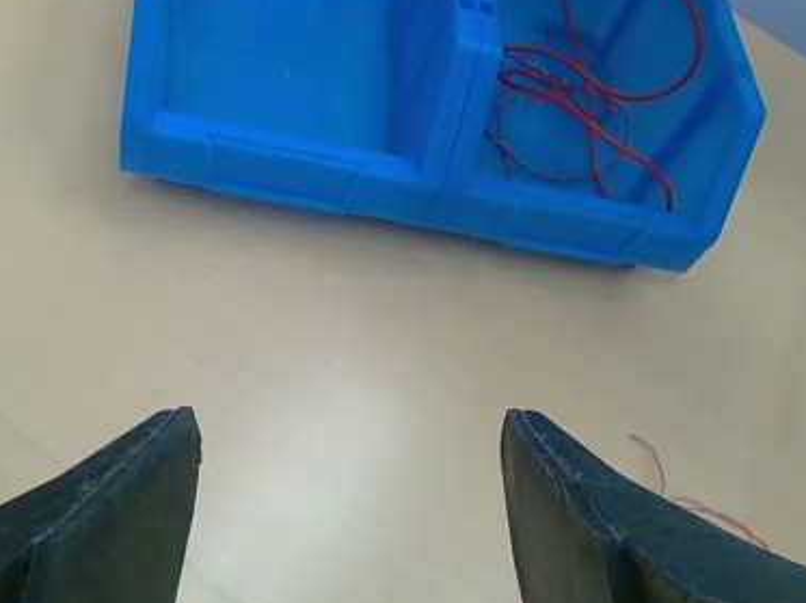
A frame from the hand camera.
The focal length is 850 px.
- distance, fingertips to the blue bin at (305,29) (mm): 424
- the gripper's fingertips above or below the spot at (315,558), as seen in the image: above
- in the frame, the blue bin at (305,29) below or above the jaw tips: above
